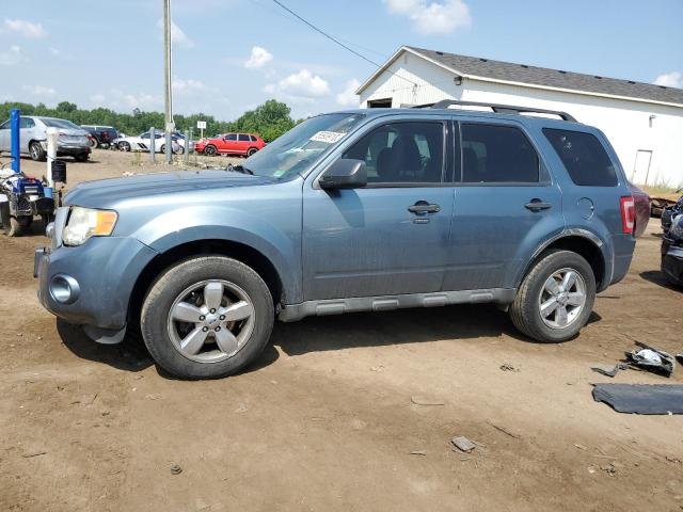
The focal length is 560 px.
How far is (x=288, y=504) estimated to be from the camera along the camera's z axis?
2.66 metres

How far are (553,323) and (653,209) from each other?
12.4 meters

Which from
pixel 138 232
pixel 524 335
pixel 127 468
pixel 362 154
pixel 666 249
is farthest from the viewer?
pixel 666 249

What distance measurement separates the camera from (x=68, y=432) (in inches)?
123

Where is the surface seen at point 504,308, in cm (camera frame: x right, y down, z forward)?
(146, 47, 502)

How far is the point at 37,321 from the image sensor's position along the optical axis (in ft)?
15.4

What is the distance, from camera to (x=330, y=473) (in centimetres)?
292

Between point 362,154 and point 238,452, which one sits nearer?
point 238,452

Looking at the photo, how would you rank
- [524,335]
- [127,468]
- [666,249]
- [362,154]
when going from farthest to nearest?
[666,249]
[524,335]
[362,154]
[127,468]

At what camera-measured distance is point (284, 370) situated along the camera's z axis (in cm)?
414

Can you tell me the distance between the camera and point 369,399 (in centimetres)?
378

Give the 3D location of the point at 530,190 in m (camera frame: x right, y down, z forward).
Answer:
(1.61, -0.56, 4.76)

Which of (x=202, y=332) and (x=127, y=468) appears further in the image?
(x=202, y=332)

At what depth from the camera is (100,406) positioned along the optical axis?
3436mm

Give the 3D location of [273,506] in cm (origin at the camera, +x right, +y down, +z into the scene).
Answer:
(-32, 118, 264)

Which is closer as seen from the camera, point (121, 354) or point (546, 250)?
point (121, 354)

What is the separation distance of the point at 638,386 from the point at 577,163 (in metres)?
2.01

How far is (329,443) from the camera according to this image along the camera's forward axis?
3205mm

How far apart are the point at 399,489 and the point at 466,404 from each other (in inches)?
45.0

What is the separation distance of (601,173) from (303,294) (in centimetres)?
309

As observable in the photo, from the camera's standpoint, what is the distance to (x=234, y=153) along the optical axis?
36.5 m

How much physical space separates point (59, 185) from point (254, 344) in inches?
422

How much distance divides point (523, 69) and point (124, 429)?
25.7 metres
